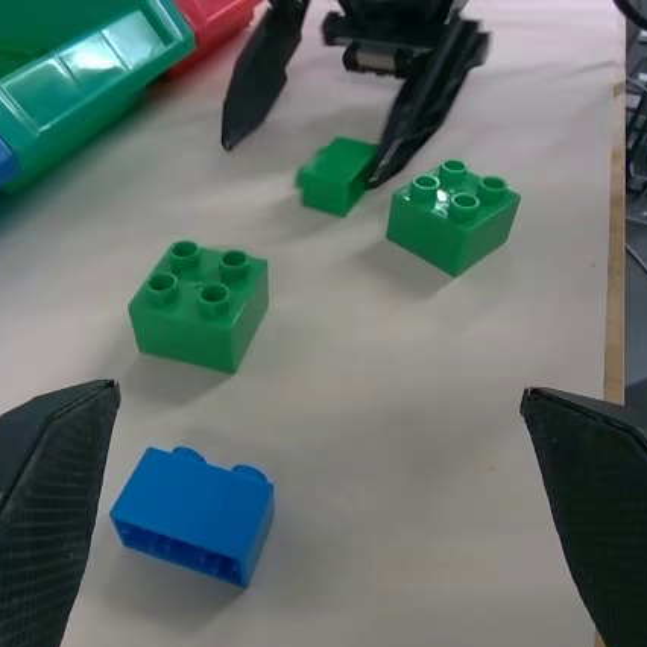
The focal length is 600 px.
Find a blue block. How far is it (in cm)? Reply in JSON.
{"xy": [195, 515], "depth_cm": 12.8}
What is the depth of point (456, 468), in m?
0.15
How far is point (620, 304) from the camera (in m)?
0.19
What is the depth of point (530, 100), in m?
0.29
